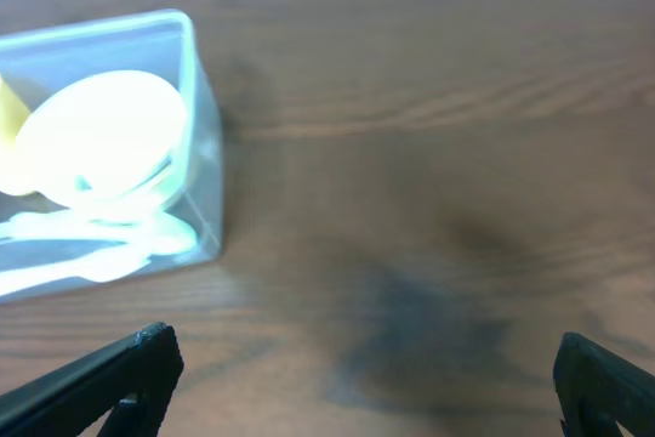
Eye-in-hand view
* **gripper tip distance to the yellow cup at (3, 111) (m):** 0.34
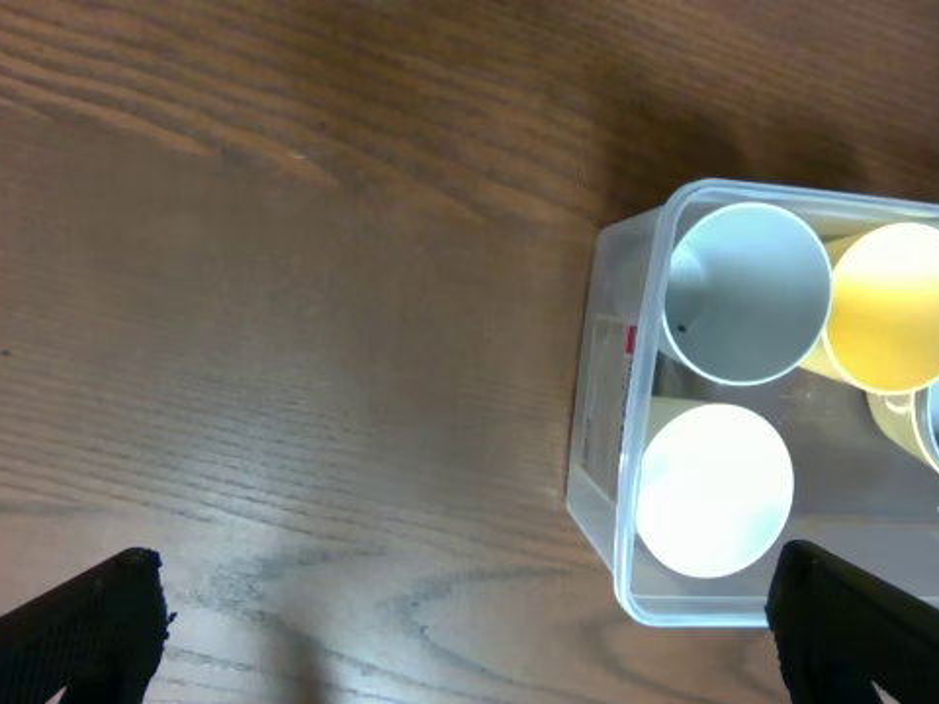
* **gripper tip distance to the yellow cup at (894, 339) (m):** 0.30
